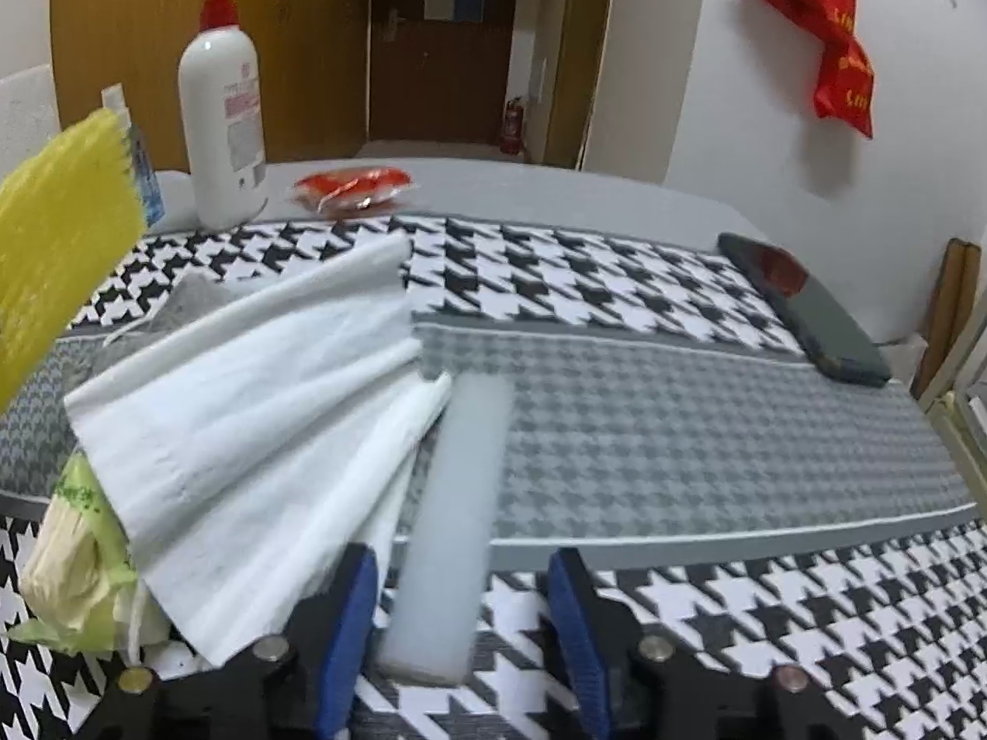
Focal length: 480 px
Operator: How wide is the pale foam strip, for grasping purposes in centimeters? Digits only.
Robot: 2.2
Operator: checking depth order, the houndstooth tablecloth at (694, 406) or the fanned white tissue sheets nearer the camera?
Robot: fanned white tissue sheets
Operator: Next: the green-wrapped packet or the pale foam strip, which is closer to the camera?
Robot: green-wrapped packet
